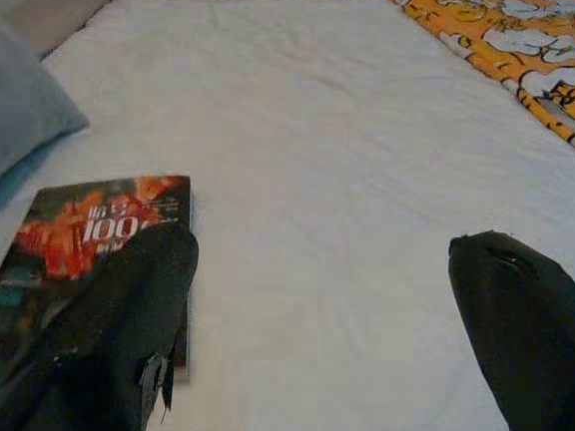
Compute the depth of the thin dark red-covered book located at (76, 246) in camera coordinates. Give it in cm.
33.0 cm
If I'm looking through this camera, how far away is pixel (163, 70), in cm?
63.4 cm
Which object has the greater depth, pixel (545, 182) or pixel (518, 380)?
pixel (545, 182)
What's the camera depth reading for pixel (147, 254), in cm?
7.9 cm
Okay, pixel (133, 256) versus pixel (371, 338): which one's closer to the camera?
pixel (133, 256)
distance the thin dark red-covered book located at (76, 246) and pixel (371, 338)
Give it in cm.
24.3 cm
